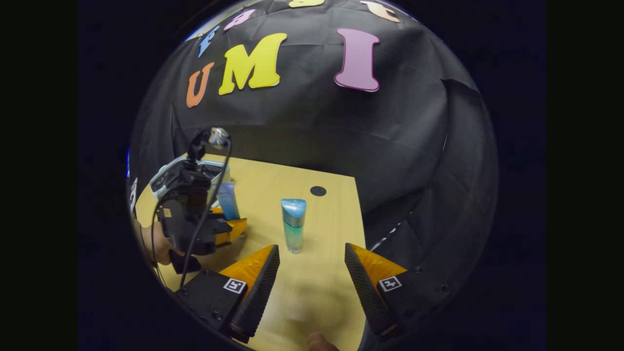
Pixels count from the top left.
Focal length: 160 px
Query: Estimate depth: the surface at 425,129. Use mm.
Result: 503
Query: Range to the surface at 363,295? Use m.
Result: 0.080
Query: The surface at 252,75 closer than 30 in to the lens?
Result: Yes.
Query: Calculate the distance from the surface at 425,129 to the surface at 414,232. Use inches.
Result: 23.5
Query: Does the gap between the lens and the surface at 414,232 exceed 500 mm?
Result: Yes.
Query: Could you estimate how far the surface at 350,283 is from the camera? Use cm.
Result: 28.6
